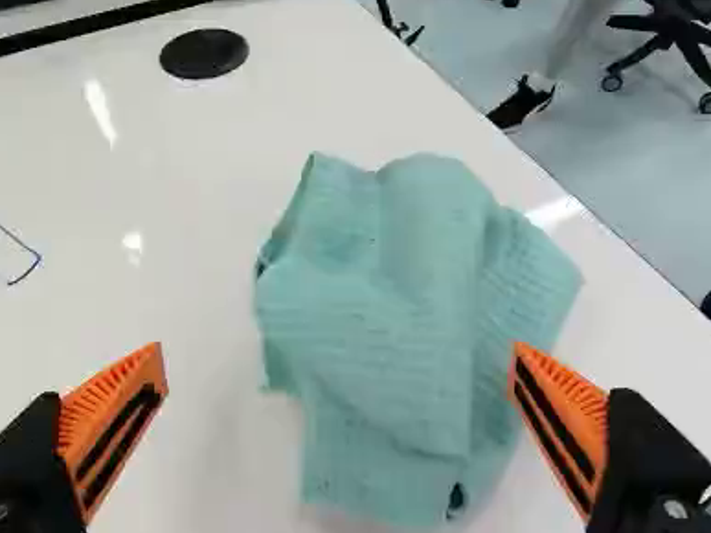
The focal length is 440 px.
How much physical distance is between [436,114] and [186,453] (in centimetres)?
32.8

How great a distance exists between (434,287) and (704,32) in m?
2.18

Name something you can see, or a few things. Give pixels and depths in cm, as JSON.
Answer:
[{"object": "table", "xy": [656, 370], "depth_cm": 26.9}, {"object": "towel", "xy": [390, 322], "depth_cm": 22.4}]

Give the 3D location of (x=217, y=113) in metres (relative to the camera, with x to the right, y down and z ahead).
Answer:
(-0.125, -0.139, 0.386)

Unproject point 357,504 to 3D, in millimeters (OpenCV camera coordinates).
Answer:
(1, 109, 203)

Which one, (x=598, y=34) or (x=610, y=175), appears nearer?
(x=610, y=175)

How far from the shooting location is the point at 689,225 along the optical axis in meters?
1.36

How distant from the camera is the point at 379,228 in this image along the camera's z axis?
0.30 m

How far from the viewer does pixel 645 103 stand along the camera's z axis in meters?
1.68

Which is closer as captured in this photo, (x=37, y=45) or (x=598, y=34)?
(x=37, y=45)

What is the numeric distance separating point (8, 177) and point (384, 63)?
0.35 metres

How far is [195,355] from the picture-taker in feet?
0.86

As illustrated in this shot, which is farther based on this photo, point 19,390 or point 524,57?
point 524,57

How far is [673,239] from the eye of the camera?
4.371 feet

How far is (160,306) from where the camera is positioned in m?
0.28

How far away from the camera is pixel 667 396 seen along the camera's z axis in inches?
10.26

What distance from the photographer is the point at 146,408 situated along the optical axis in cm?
16.6

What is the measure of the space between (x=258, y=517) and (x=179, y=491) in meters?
0.04
